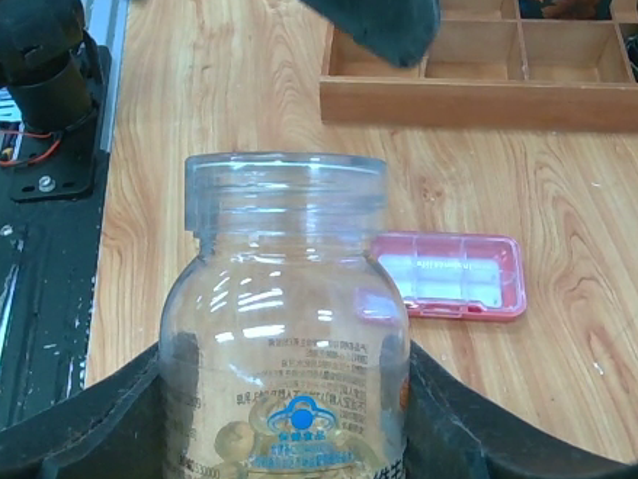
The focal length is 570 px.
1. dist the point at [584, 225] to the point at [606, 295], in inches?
2.5 inches
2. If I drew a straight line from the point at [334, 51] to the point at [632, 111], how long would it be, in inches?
10.3 inches
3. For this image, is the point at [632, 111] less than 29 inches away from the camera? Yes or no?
yes
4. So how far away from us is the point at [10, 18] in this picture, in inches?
16.2 inches
